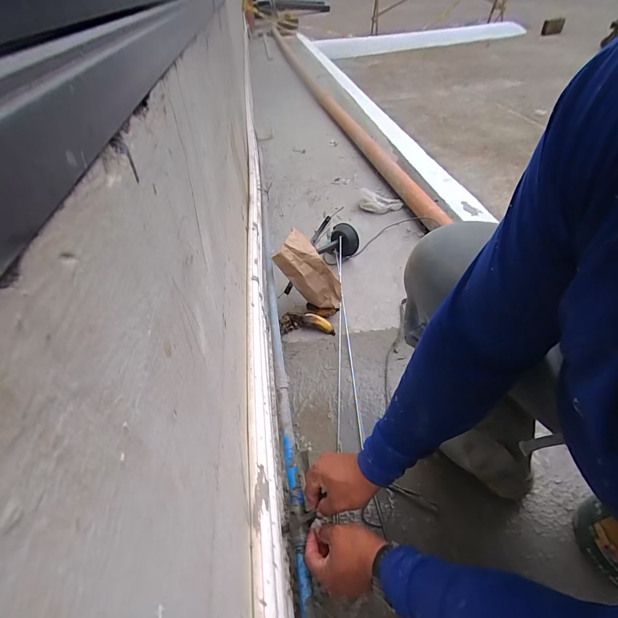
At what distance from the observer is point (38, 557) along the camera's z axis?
8.7 cm

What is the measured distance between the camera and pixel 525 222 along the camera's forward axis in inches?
10.53

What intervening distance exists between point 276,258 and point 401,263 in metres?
0.531

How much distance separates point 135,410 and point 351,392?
2.473 ft

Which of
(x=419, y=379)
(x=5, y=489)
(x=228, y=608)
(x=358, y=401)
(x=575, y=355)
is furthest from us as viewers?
(x=358, y=401)

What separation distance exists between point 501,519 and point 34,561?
782 mm

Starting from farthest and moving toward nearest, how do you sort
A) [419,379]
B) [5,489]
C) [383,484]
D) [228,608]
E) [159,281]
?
[383,484], [419,379], [228,608], [159,281], [5,489]

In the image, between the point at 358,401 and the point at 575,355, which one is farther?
the point at 358,401

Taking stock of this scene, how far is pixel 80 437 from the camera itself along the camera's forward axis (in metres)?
0.109

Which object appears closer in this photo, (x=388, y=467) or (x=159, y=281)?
(x=159, y=281)

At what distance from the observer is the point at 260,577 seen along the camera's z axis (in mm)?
390

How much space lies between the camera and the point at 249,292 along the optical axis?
0.731 m

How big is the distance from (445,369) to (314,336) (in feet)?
2.011

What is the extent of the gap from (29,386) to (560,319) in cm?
32.3

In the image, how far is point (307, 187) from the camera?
176.4 centimetres

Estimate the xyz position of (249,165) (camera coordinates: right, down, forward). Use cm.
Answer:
(-23.6, -57.0, 136.3)

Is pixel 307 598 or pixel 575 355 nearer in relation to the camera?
pixel 575 355

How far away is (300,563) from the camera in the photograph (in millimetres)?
529

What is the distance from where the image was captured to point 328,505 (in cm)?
51.6

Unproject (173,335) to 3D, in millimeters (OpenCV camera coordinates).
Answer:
(-86, 17, 217)

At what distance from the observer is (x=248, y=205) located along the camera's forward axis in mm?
1061

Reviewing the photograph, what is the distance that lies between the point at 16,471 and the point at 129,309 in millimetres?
82

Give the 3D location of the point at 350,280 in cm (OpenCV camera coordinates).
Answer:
(14.4, -10.0, 119.7)
